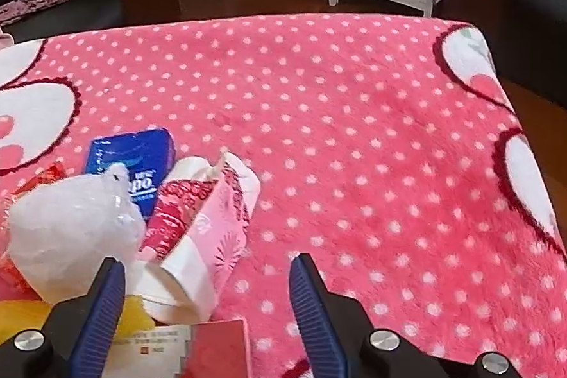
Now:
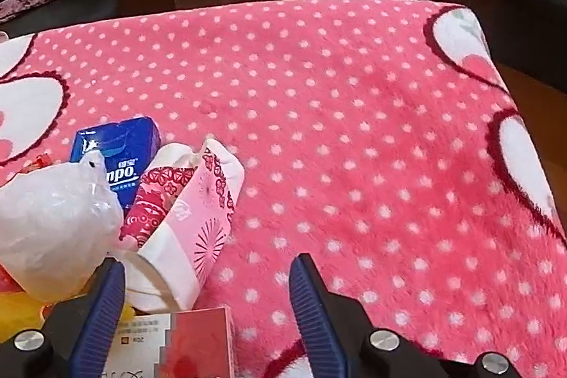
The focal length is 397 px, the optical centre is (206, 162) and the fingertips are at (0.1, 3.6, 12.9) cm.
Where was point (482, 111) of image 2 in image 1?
[488, 131]
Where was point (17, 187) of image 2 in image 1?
[39, 197]
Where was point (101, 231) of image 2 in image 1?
[123, 243]
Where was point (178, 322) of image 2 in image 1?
[198, 333]
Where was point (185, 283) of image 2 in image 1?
[205, 296]
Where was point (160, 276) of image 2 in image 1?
[182, 288]
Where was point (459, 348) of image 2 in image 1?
[464, 357]
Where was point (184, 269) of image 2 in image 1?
[204, 282]
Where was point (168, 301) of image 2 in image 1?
[187, 313]
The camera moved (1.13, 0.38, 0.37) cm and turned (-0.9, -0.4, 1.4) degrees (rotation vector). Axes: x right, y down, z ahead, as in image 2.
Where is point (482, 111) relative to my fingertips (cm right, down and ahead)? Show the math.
Same point in image 1: (488, 131)
Lens distortion: too large to triangulate
Depth by eye ≈ 20.9 cm
Right of the camera ≈ 17.8 cm
Down from the camera ≈ -3.3 cm
From the fingertips = (right, down, depth) − fingertips = (17.8, -3.3, 20.9) − (0.1, 3.6, 12.9) = (17.7, -6.9, 8.0) cm
Would closing now pinch that exact spot? no
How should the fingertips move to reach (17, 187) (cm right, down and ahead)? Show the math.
Same point in image 1: (39, 197)
Lens distortion: too large to triangulate
Depth by eye ≈ 16.1 cm
Right of the camera ≈ -8.3 cm
Down from the camera ≈ 1.1 cm
From the fingertips = (right, down, depth) − fingertips = (-8.3, 1.1, 16.1) − (0.1, 3.6, 12.9) = (-8.4, -2.5, 3.2) cm
Would closing now pinch that exact spot? no
